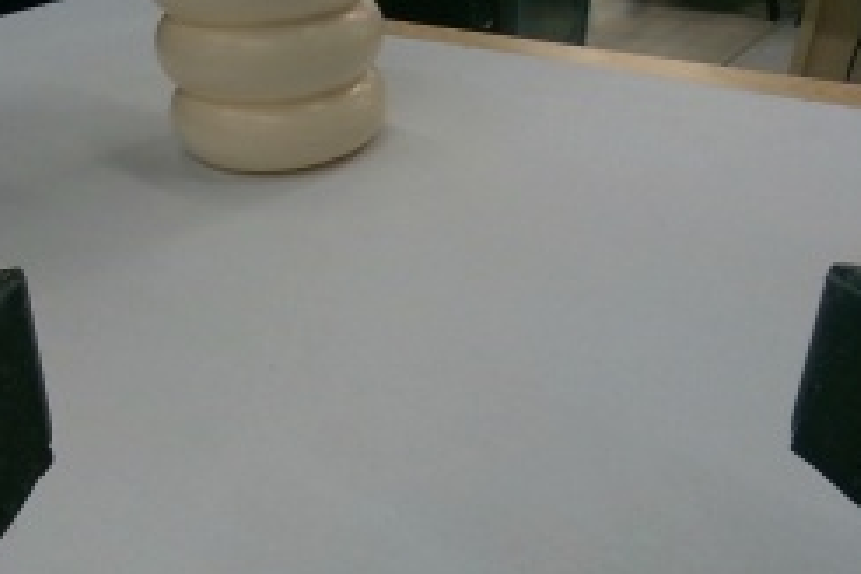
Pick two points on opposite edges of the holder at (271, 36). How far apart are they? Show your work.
True span ≈ 9.5 cm
Edge pixels: (159, 31), (383, 31)
Span in the image = 383 − 159 = 224 px
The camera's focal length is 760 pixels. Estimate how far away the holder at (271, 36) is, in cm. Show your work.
Depth = focal length × true span / span in the image = 760 × 9.5 / 224 = 32.2 cm
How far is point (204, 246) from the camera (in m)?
0.291
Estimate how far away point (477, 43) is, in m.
0.541
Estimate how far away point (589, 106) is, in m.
0.391
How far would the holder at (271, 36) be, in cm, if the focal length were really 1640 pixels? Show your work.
Depth = focal length × true span / span in the image = 1640 × 9.5 / 224 = 69.6 cm
